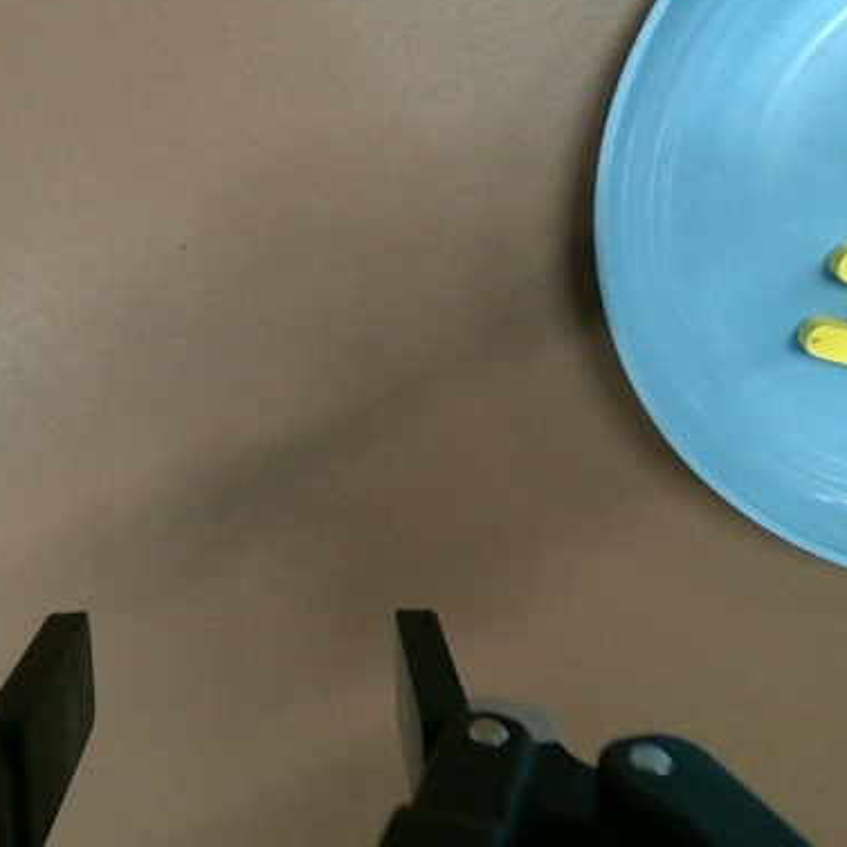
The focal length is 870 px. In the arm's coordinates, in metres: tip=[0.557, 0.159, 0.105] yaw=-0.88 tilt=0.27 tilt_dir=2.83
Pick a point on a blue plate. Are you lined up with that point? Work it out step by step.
Blue plate: at (821, 32)
Where the gripper would land: (342, 432)
Error right in the image ~ 0.118 m
Error up in the image ~ 0.114 m
Image right, in the arm's axes = (cos(yaw), sin(yaw)) = (cos(-0.88), sin(-0.88)) = (0.637, -0.771)
Image up, in the arm's axes = (-sin(yaw), cos(yaw)) = (0.771, 0.637)
Move = error right * image right + error up * image up = 0.118 * (0.637, -0.771) + 0.114 * (0.771, 0.637) = (0.163, -0.018) m
New position = tip + move = (0.557, 0.159) + (0.163, -0.018) = (0.720, 0.141) m
Length of the move = sqrt(0.163**2 + (-0.018)**2) = 0.164 m
Lined up (within 0.02 m)? 0.164 >= 0.02, so no
